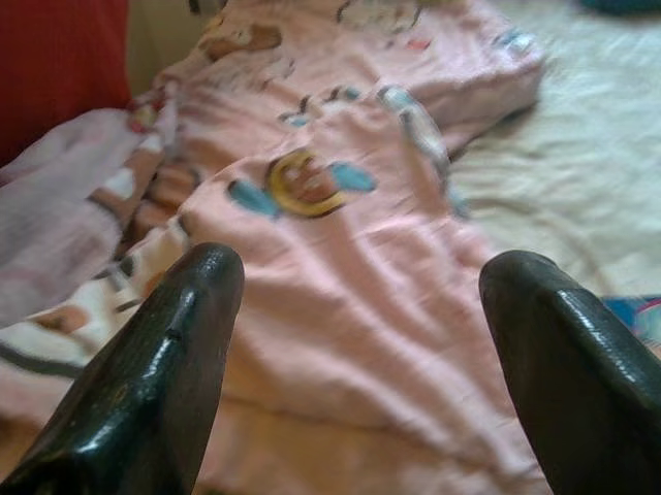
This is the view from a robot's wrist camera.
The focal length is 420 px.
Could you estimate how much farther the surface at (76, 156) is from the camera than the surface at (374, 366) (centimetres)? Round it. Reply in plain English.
Subtracting the depth of the surface at (374, 366) from that of the surface at (76, 156) gives 14 cm.
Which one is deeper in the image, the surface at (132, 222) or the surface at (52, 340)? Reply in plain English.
For the surface at (52, 340) versus the surface at (132, 222), the deeper object is the surface at (132, 222).
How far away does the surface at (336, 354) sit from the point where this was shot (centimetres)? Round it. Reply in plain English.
The depth of the surface at (336, 354) is 26 cm.
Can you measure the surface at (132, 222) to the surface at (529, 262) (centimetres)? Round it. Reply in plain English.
distance from the surface at (132, 222) to the surface at (529, 262) is roughly 38 cm
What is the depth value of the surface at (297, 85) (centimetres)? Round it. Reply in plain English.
From the viewpoint of this photo, the surface at (297, 85) is 64 cm away.
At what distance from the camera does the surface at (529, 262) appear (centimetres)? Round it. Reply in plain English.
The distance between the lens and the surface at (529, 262) is 9 cm.
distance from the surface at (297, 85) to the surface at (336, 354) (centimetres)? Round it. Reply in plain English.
The distance of the surface at (297, 85) from the surface at (336, 354) is about 50 cm.
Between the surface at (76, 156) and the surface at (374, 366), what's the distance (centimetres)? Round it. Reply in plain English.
The estimated distance from the surface at (374, 366) to the surface at (76, 156) is 34 cm.
